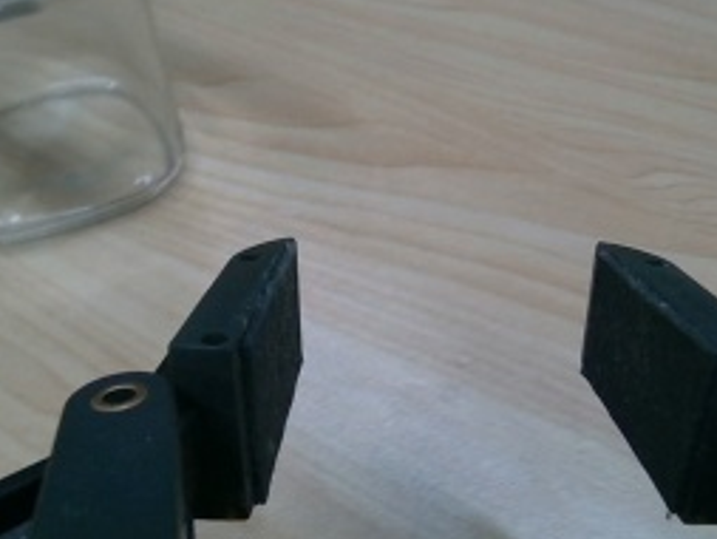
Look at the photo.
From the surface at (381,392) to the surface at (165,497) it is 3.9 inches.
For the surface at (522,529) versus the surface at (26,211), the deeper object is the surface at (26,211).
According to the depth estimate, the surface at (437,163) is 8.1 inches from the camera.
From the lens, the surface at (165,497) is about 2.2 inches away.
